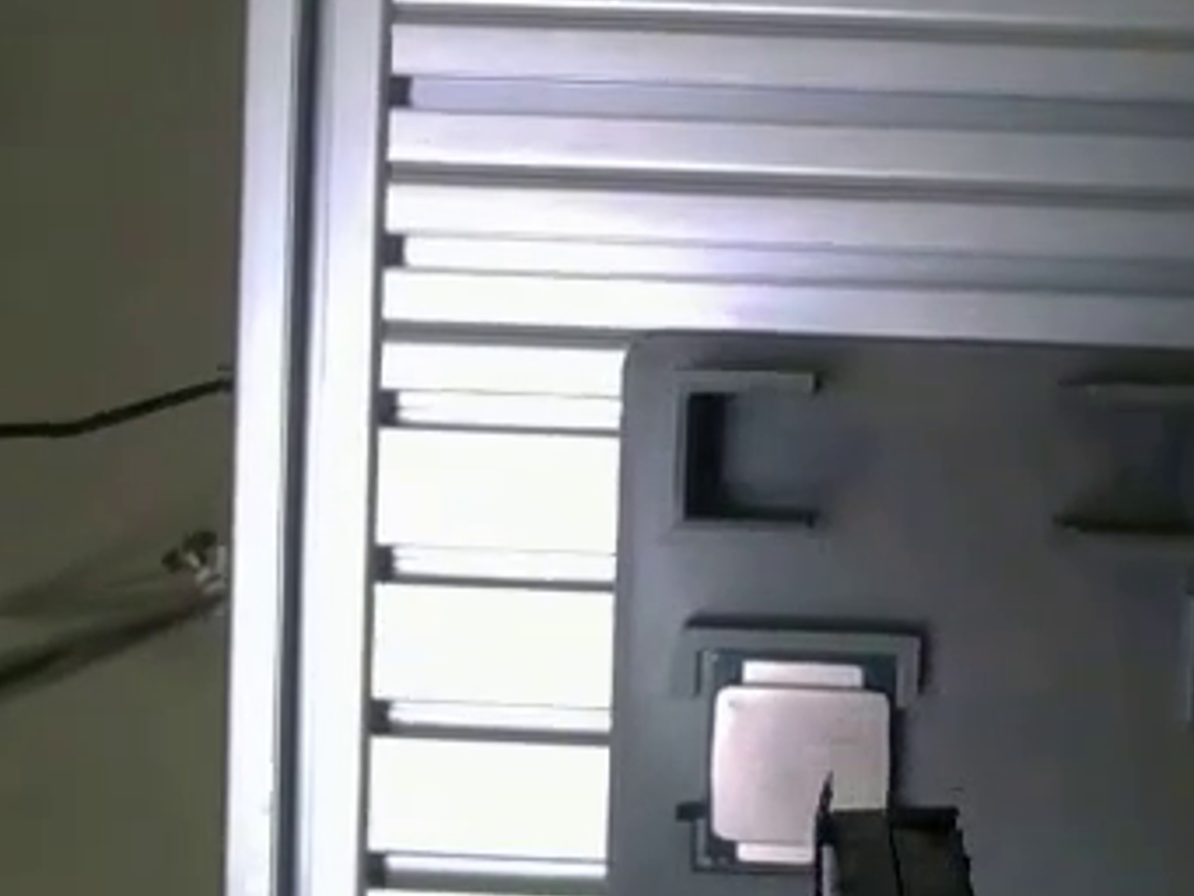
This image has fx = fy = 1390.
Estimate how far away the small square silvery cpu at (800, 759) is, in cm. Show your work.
True size ≈ 4.9 cm
Endpoints: (800, 663), (800, 862)
Size in pixels = 862 − 663 = 199 px
Distance from the camera = focal length × true size ÷ size in pixels = 1390 × 4.9 ÷ 199 = 34.2 cm
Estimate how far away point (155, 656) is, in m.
1.20
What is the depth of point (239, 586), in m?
0.35
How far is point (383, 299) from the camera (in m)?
0.35
